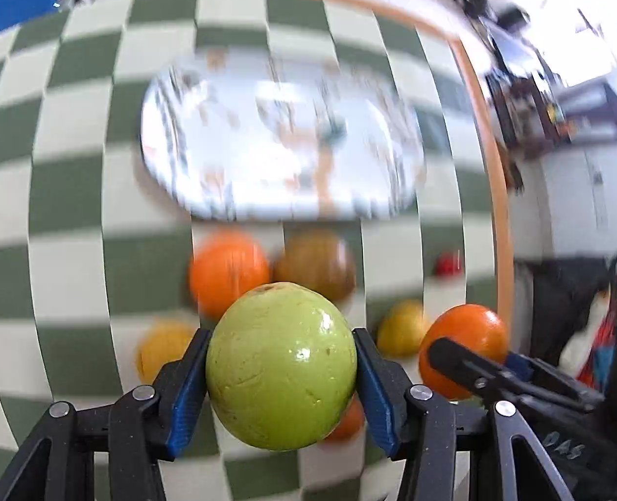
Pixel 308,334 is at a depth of 9.3cm.
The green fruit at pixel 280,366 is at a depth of 8.5cm.
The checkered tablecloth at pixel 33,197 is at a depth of 17.4cm.
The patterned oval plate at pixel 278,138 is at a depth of 24.8cm.
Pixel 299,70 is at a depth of 26.4cm.
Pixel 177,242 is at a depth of 22.3cm.
